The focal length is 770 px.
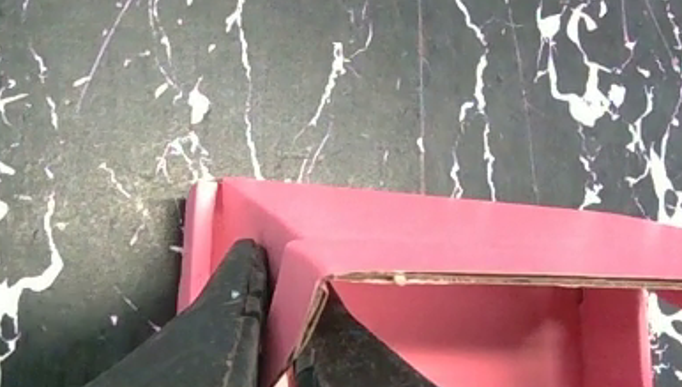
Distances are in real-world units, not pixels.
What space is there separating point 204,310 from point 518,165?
0.162m

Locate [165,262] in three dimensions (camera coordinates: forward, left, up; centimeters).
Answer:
(20.3, 4.7, -1.8)

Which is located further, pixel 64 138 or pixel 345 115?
pixel 345 115

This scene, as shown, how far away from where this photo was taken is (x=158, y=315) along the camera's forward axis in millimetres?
200

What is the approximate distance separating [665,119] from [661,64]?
20 millimetres

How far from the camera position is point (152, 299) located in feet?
0.657

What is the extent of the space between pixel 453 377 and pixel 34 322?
11.6cm

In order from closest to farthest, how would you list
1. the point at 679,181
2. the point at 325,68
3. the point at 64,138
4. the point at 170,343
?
the point at 170,343, the point at 64,138, the point at 325,68, the point at 679,181

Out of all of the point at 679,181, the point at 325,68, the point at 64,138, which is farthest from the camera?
the point at 679,181

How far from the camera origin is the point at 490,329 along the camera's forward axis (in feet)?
0.741

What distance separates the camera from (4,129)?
191 millimetres

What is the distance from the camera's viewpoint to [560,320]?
0.777ft

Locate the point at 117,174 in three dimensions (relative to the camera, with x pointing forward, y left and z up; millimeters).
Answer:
(201, 60, 5)

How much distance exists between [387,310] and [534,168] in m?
0.073

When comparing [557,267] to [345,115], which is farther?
[345,115]

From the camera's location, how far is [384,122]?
233mm

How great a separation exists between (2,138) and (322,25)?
9.7cm

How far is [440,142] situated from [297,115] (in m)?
0.047

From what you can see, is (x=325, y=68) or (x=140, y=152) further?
(x=325, y=68)

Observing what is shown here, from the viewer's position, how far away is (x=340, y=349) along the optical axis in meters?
0.095

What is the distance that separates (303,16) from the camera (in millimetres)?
227

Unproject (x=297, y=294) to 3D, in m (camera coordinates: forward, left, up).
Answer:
(0.108, 0.006, -0.014)

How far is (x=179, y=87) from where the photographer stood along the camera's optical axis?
0.210 m
